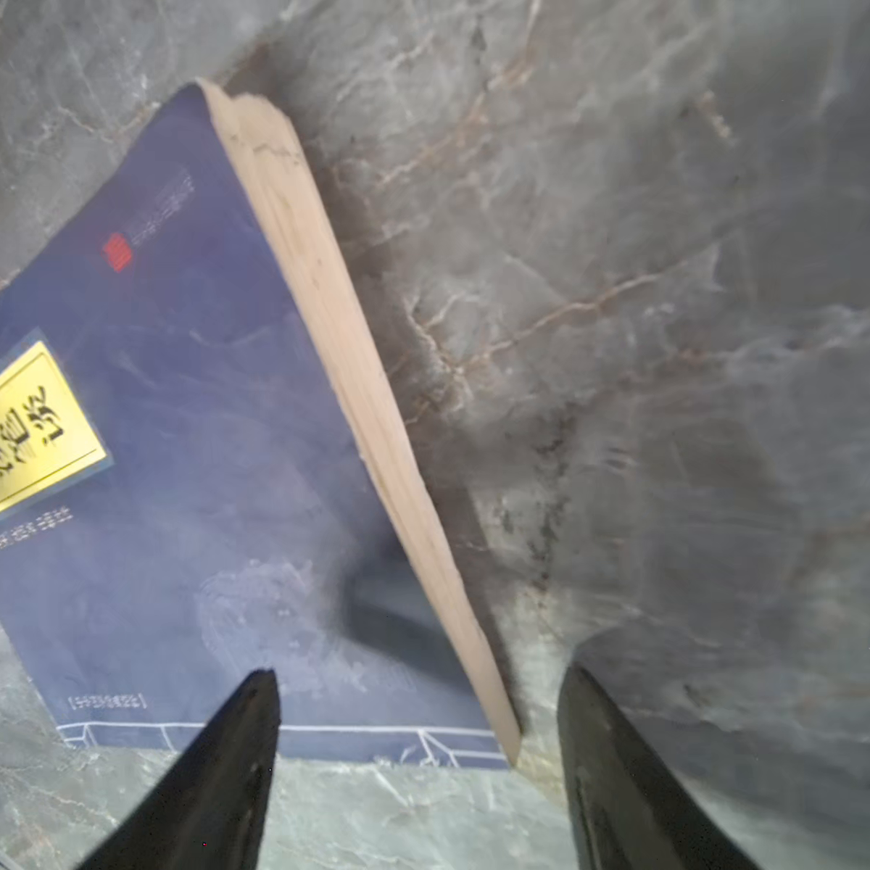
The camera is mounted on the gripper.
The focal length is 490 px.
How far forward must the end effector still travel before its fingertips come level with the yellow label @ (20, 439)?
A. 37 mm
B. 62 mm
B. 62 mm
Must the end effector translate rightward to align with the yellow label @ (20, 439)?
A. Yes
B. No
B. No
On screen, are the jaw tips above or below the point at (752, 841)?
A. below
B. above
B. above
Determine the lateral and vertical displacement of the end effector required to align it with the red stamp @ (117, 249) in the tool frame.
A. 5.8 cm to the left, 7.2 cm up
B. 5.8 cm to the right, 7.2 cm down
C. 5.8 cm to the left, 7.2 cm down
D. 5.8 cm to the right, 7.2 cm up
A. 5.8 cm to the left, 7.2 cm up
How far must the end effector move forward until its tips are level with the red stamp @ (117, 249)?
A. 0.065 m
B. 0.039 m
B. 0.039 m
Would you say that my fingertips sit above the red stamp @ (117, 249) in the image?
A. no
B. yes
A. no
